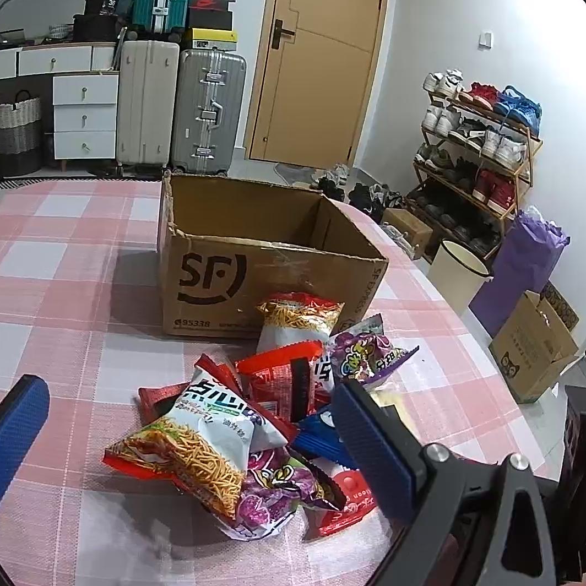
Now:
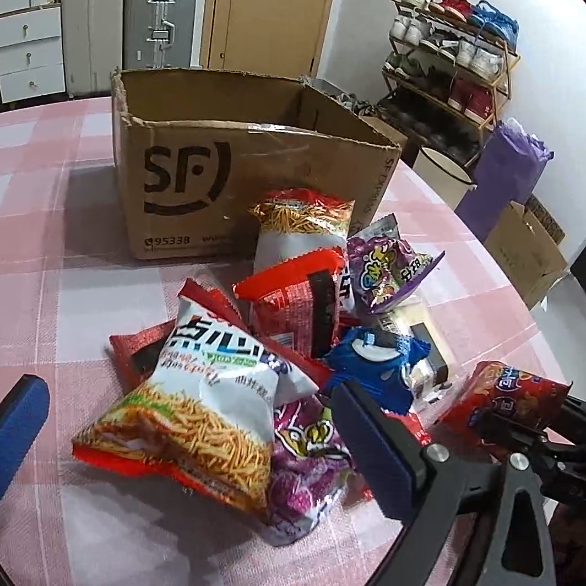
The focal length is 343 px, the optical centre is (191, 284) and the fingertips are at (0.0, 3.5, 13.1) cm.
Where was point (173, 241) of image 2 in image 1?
[197, 324]
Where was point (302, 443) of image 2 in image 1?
[269, 479]
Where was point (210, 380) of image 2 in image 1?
[206, 419]
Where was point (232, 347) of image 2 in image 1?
[225, 402]
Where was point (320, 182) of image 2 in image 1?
[316, 288]
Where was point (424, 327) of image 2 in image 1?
[395, 409]
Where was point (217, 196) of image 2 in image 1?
[233, 294]
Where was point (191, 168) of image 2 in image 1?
[216, 272]
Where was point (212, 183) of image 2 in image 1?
[231, 284]
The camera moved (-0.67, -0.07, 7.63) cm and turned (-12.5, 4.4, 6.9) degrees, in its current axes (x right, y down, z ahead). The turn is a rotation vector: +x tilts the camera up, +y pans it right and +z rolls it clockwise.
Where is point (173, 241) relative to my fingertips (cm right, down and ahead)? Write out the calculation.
Match in image 1: (197, 324)
Lens distortion: small
Without the rotation = (197, 324) rotated by (12.5, -4.4, -6.9) degrees = (171, 250)
Shift in y = 250 - 241 = 9 px, too small to triangulate
Depth: about 27.8 cm
Right of the camera = (x - centre x) * depth / focal length = (173 - 191) * 27.8 / 343 = -1.5 cm
Down from the camera = (y - centre y) * depth / focal length = (241 - 284) * 27.8 / 343 = -3.5 cm
From the fingertips = (right, down, depth) - fingertips = (-1.5, -3.5, 27.8) - (0.0, 3.5, 13.1) = (-1.5, -7.0, 14.7) cm
Is that point where the fingertips would close? no
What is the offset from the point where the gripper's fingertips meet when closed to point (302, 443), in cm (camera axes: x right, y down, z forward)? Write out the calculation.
Match in image 1: (269, 479)
Lens distortion: too large to triangulate
Depth: about 15.2 cm
Right of the camera: about 5.5 cm
Down from the camera: about 7.9 cm
From the fingertips = (right, down, depth) - fingertips = (5.5, 7.9, 15.2) - (0.0, 3.5, 13.1) = (5.5, 4.4, 2.1) cm
Is that point where the fingertips would close? no
